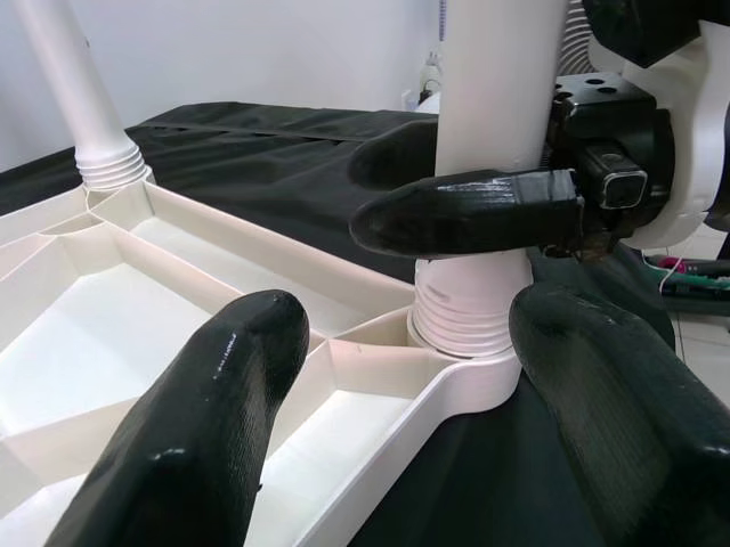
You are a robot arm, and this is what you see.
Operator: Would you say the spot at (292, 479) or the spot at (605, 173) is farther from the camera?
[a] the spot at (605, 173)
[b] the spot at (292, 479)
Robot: [b] the spot at (292, 479)
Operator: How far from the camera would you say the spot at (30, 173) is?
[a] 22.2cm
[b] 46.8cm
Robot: [b] 46.8cm
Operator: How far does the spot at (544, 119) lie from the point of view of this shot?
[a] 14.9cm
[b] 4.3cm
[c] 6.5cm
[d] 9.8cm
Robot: [a] 14.9cm
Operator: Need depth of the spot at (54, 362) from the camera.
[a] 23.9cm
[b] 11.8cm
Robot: [a] 23.9cm
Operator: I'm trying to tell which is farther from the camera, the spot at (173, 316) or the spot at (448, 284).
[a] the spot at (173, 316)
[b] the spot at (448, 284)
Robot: [a] the spot at (173, 316)
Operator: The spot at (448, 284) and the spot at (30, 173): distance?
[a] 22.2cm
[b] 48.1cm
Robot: [b] 48.1cm
